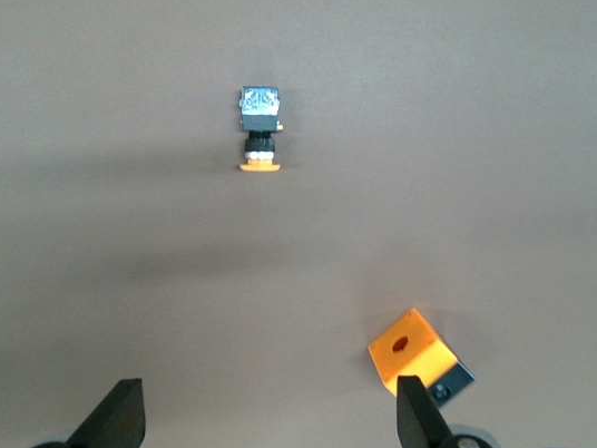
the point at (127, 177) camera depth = 428 millimeters.
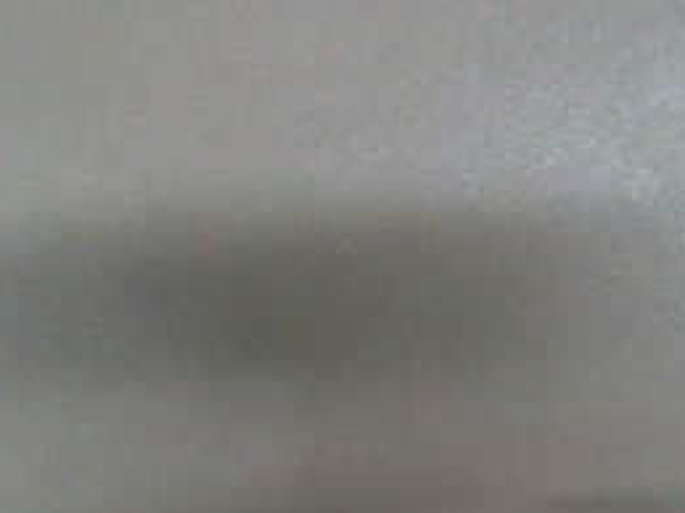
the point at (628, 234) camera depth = 177 millimeters.
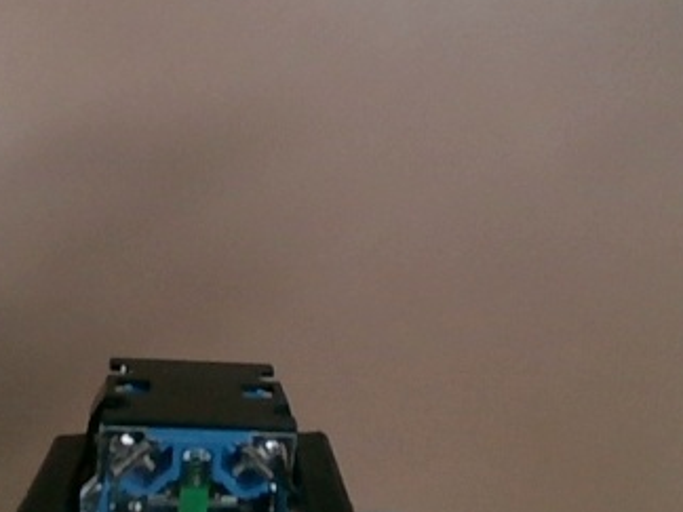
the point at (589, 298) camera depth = 524 millimeters.
